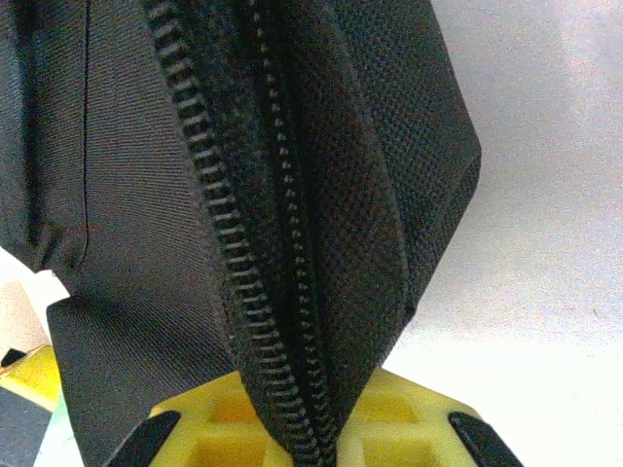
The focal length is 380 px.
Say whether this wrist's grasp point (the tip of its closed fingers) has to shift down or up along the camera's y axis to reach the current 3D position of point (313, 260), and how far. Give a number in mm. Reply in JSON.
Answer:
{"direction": "up", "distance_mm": 30}

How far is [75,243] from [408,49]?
230 mm

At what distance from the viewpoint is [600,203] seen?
3.58 inches

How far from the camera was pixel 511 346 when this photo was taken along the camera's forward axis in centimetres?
11.7

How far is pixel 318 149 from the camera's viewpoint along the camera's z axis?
6.0cm

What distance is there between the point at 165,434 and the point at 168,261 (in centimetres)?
12.9

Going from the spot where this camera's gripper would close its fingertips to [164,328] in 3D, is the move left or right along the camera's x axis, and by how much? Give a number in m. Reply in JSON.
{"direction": "left", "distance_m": 0.069}

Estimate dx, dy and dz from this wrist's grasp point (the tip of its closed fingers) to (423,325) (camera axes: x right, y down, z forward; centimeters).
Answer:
(3.9, -0.1, 4.1)

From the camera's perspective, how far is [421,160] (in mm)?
78

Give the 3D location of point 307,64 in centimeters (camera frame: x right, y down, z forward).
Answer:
(0.0, -2.5, 5.7)

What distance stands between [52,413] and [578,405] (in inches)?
10.42

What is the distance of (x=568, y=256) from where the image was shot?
0.325 feet

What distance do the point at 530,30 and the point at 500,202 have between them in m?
0.043

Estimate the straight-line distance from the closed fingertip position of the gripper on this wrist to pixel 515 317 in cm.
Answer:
6.4

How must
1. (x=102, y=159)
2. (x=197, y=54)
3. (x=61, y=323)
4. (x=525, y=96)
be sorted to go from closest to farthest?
1. (x=197, y=54)
2. (x=525, y=96)
3. (x=102, y=159)
4. (x=61, y=323)

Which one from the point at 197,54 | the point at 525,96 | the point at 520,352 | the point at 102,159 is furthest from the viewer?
the point at 102,159

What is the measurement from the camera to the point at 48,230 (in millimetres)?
243

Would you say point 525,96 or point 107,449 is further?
point 107,449

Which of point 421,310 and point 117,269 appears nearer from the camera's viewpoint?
point 421,310

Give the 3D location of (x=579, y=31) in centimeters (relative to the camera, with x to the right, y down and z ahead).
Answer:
(6.0, -4.4, 8.3)

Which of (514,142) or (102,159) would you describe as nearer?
(514,142)

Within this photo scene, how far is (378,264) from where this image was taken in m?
0.061

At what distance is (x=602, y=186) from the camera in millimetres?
90

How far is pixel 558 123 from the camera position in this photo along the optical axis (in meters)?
0.091

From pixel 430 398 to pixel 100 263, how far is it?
0.208 meters

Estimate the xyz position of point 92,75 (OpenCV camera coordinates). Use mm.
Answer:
(-97, -71, 170)
